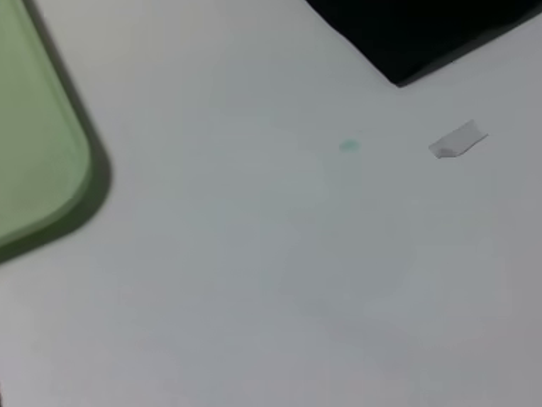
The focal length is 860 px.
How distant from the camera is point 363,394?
14.19 inches

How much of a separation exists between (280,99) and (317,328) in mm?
124

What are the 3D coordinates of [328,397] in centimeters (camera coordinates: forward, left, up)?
(36.1, -2.4, -8.0)

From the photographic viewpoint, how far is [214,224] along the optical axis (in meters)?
0.404

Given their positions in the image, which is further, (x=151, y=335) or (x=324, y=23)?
(x=324, y=23)

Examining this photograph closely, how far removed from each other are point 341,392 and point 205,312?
69 millimetres

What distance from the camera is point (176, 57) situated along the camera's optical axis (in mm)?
454

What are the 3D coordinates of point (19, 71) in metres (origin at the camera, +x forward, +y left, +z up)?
(0.451, 0.129, 0.068)

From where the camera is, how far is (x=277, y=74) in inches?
17.51

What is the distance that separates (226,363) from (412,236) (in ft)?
0.335

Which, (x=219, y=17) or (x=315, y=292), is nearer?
(x=315, y=292)

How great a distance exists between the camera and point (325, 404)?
1.179ft

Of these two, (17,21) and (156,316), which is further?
(17,21)

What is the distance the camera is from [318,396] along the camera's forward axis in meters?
0.361

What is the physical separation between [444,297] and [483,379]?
3.9 cm

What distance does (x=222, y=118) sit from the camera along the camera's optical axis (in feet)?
1.421

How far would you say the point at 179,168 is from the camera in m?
0.420

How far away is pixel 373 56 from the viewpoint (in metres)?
0.445

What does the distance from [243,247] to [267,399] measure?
2.80 inches

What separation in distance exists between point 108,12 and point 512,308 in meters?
0.263

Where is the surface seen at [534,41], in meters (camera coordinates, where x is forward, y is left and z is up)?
(0.446, -0.138, 0.085)
